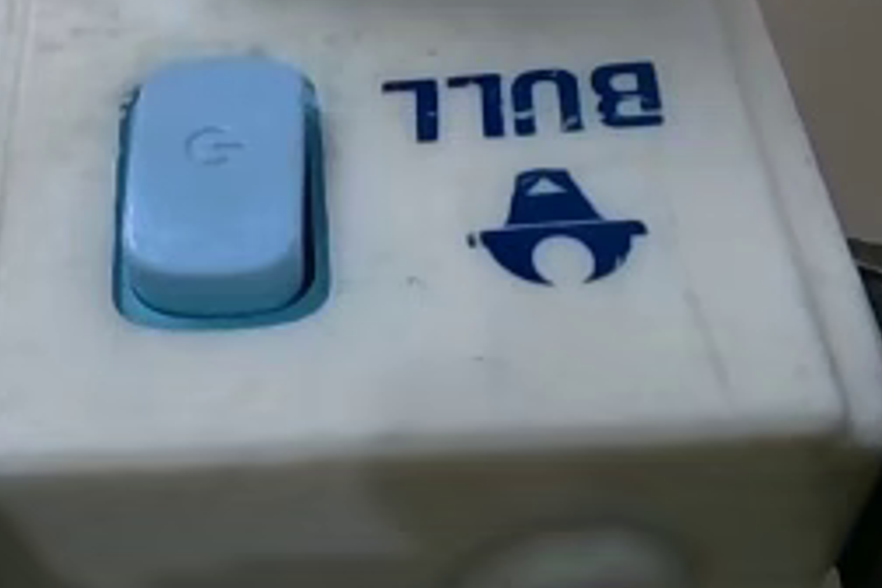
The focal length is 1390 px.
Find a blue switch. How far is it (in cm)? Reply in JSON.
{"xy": [211, 236], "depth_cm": 7.6}
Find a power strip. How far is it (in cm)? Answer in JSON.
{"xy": [579, 369], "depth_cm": 7.4}
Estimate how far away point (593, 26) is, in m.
0.09
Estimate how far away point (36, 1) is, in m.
0.09
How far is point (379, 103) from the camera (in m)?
0.09
